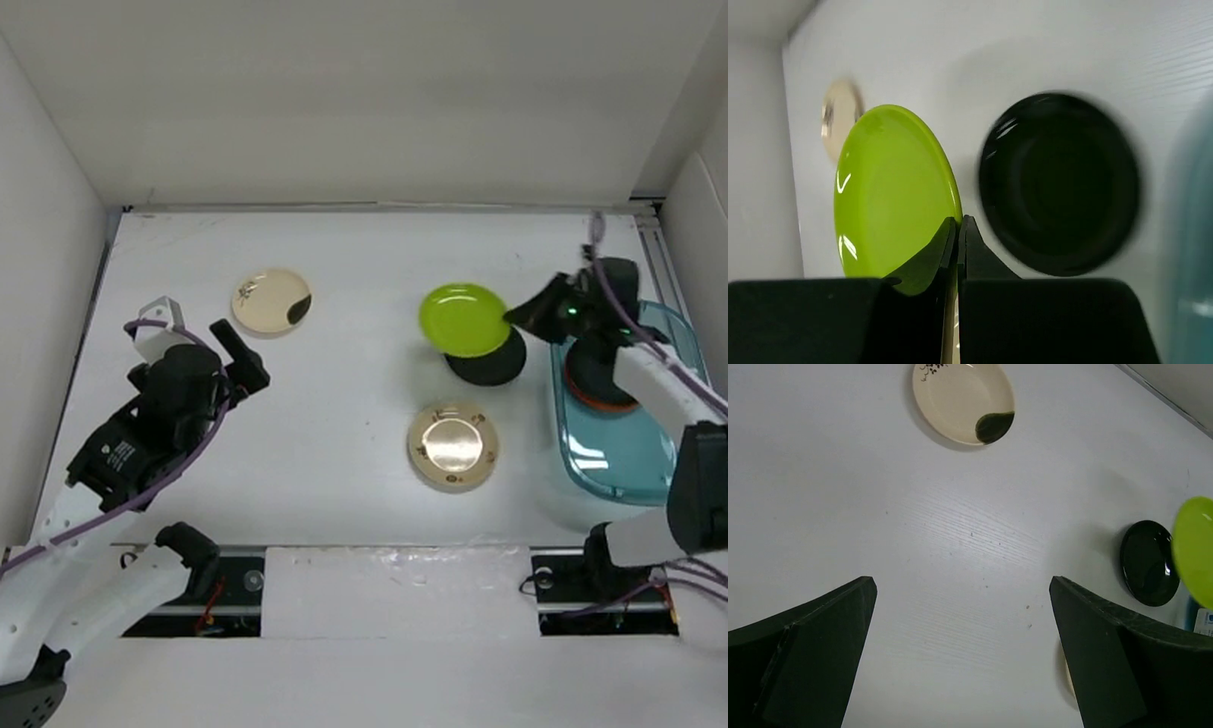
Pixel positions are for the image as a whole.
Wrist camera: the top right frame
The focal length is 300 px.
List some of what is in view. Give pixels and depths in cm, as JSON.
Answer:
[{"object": "lime green plate", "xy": [891, 190], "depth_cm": 20.8}, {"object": "translucent teal plastic bin", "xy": [1194, 227], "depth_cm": 19.1}, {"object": "black plate", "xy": [1061, 182], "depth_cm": 24.3}]

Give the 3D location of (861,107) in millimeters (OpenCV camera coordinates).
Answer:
(-179, -124, 483)

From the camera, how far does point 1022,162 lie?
27.1 cm

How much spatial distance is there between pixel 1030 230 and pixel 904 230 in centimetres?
12.0

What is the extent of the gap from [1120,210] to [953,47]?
0.794ft

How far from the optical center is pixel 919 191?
18.5 cm

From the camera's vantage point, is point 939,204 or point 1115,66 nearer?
point 939,204

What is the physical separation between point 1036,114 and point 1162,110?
89 mm

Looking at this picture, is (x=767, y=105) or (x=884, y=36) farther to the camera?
(x=767, y=105)

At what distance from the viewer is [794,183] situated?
77.6cm

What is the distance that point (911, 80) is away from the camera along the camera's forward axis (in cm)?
38.5

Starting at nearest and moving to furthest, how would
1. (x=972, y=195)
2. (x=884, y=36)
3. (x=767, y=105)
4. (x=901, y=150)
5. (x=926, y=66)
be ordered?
(x=901, y=150) → (x=972, y=195) → (x=926, y=66) → (x=884, y=36) → (x=767, y=105)

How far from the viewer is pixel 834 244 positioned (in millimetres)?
622

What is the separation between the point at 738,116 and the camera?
0.738 meters

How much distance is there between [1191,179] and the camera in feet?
0.622

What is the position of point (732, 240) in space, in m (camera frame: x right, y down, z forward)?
(-0.580, 0.137, 0.716)

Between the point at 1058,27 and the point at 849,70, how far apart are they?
384 millimetres

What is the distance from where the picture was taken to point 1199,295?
7.58 inches
